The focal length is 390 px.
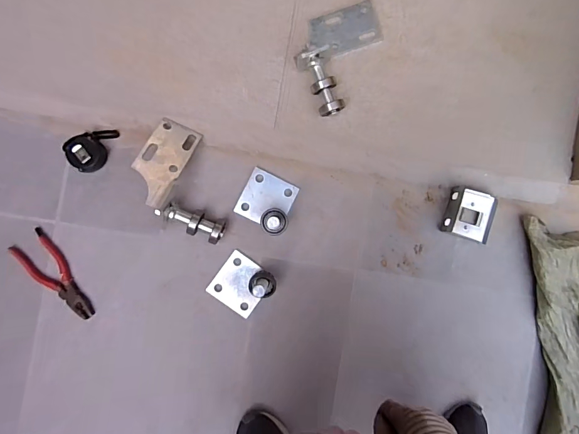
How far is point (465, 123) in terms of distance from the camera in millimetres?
751

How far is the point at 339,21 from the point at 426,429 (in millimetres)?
691

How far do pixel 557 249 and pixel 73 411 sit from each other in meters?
0.967

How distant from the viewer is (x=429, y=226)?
2.547 ft

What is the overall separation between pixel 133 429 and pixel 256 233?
43.0cm

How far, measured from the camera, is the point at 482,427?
29.55 inches

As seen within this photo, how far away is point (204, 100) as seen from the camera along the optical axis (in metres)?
0.757

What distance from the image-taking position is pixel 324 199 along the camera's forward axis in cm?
77.8

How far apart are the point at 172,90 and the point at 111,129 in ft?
0.458

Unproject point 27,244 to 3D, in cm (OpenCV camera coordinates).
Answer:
(-48.5, 5.1, 77.0)

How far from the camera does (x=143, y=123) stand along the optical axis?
747 mm

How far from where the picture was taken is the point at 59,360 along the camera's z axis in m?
0.759

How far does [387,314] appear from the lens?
77.6 centimetres

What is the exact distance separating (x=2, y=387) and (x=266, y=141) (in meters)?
0.660

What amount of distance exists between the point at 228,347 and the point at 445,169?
0.559m

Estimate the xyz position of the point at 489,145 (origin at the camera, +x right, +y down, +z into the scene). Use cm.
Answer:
(40.1, -14.4, 74.9)

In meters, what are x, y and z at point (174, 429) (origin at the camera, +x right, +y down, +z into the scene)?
(-0.216, 0.404, 0.762)

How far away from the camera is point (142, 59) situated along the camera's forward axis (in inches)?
29.17
